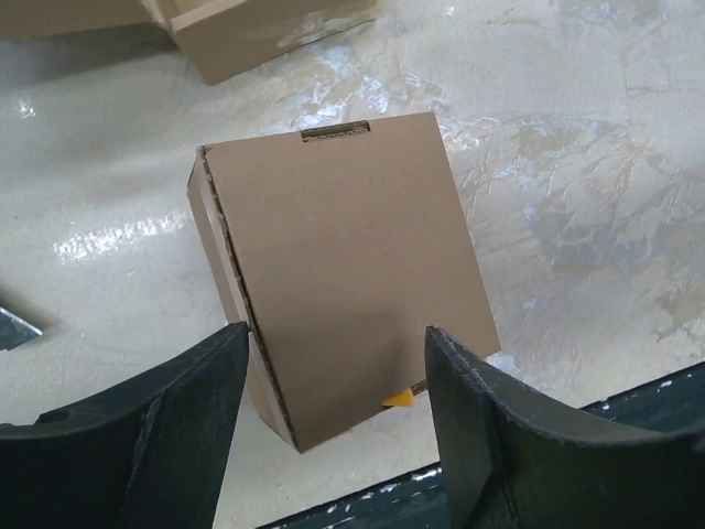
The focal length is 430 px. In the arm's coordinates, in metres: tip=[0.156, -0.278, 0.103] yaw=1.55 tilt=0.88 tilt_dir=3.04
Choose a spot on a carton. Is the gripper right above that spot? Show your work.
Carton: pixel (334, 230)
Spot straight below the gripper: (335, 337)
Error right in the picture: about -0.001 m
Error up in the picture: about 0.038 m
Picture right, in the arm's axes = (cos(yaw), sin(yaw)) = (cos(1.55), sin(1.55)) = (0.021, 1.000)
Picture up, in the arm's axes = (-sin(yaw), cos(yaw)) = (-1.000, 0.021)
Move = error right * picture right + error up * picture up = -0.001 * (0.021, 1.000) + 0.038 * (-1.000, 0.021) = (-0.038, 0.000) m
Target = tip + move = (0.156, -0.278) + (-0.038, 0.000) = (0.118, -0.278) m
Distance to move = sqrt((-0.038)^2 + 0.000^2) = 0.038 m
Lined up (within 0.02 m)? 0.038 >= 0.02, so no
